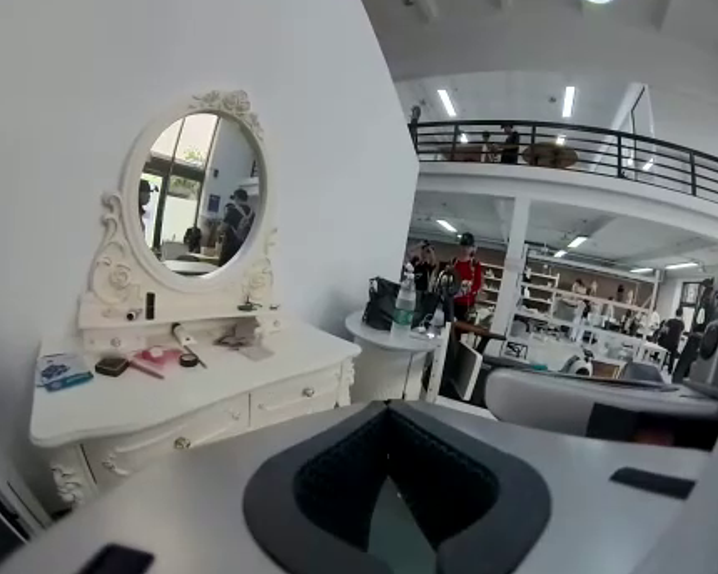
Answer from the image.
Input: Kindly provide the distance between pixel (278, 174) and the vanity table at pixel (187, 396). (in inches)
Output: 32.6 in or so.
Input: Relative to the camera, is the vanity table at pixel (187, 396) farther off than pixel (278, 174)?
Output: nope
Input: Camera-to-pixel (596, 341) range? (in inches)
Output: That's 99.5 in.
